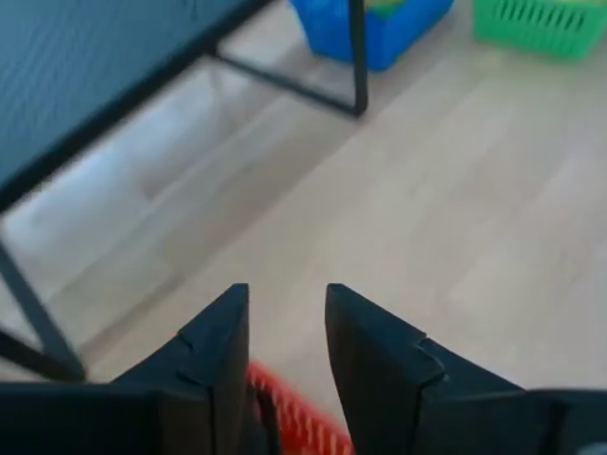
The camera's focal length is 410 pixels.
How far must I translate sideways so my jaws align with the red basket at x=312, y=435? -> right by 0.021 metres
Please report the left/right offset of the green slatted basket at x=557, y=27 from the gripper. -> right by 0.235 metres
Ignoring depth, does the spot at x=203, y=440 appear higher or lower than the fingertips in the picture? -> lower
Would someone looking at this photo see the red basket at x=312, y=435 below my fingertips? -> yes
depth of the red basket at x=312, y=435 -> 0.195 metres
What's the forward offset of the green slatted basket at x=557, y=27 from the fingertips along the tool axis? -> 0.263 metres
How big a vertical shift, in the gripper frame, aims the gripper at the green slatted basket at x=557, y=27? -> up by 0.098 metres
